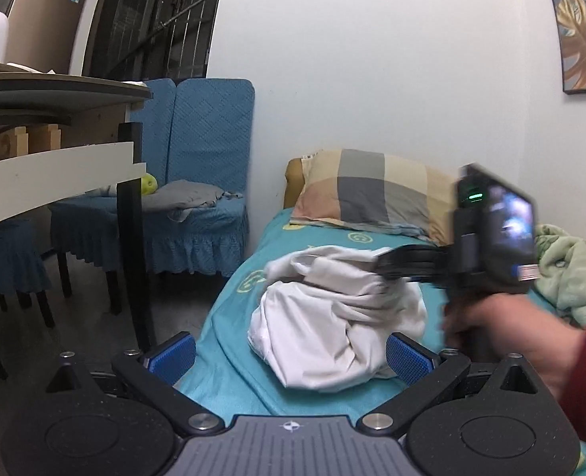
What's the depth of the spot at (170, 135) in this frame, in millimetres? 1140
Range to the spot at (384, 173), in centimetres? 100.3
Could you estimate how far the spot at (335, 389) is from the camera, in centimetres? 26.0
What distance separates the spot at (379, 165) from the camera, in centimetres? 102.2
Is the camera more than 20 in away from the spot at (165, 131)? yes
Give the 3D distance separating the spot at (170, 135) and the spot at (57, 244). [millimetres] 647
